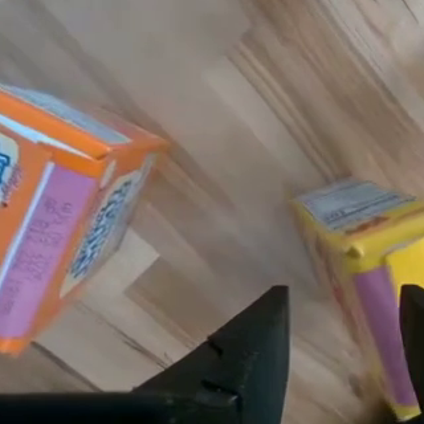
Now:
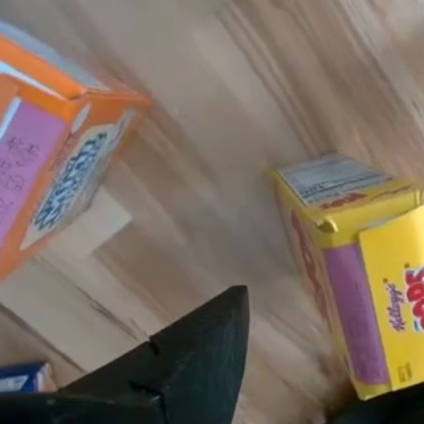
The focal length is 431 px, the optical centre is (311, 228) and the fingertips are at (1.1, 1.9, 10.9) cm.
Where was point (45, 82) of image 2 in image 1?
[75, 146]
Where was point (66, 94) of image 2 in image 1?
[94, 155]
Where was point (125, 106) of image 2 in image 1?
[146, 152]
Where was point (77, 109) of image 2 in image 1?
[104, 166]
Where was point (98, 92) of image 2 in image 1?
[122, 146]
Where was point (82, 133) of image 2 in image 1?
[110, 186]
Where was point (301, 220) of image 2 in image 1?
[326, 247]
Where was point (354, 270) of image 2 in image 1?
[383, 293]
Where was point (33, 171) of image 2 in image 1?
[69, 227]
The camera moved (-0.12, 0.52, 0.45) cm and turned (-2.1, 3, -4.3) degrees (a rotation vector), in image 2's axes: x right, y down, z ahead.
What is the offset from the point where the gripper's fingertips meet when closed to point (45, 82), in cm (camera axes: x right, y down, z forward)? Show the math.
In image 1: (75, 146)
Lens distortion: small
Without the rotation = (75, 146) rotated by (2.1, -3, 4.3) degrees = (50, 108)
Shift in y = 108 - 82 = 26 px
Pixels from centre = 108 - 228 = -120 px
Depth = (focal length * move down - pixels from centre * move ahead) / shift = (431 * 0.52 - (-120) * 0.45) / 26 = (224.12 - (-54)) / 26 = 278.12 / 26 = 10.7 cm
Right of the camera = (x - centre x) * depth / focal length = (45 - 311) * 10.7 / 431 = -6.6 cm
Down from the camera = (y - centre y) * depth / focal length = (82 - 228) * 10.7 / 431 = -3.6 cm
From the fingertips = (right, down, depth) - fingertips = (-6.6, -3.6, 10.7) - (1.1, 1.9, 10.9) = (-7.7, -5.5, -0.2) cm
Would closing now pinch that exact spot? no
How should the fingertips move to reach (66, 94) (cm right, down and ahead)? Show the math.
In image 1: (94, 155)
Lens distortion: small
Without the rotation = (94, 155) rotated by (2.1, -3, 4.3) degrees = (70, 119)
Shift in y = 119 - 94 = 25 px
Pixels from centre = 119 - 228 = -109 px
Depth = (focal length * move down - pixels from centre * move ahead) / shift = (431 * 0.52 - (-109) * 0.45) / 25 = (224.12 - (-49.05)) / 25 = 273.17 / 25 = 10.9 cm
Right of the camera = (x - centre x) * depth / focal length = (66 - 311) * 10.9 / 431 = -6.2 cm
Down from the camera = (y - centre y) * depth / focal length = (94 - 228) * 10.9 / 431 = -3.4 cm
From the fingertips = (right, down, depth) - fingertips = (-6.2, -3.4, 10.9) - (1.1, 1.9, 10.9) = (-7.3, -5.3, 0.0) cm
Would closing now pinch that exact spot? no
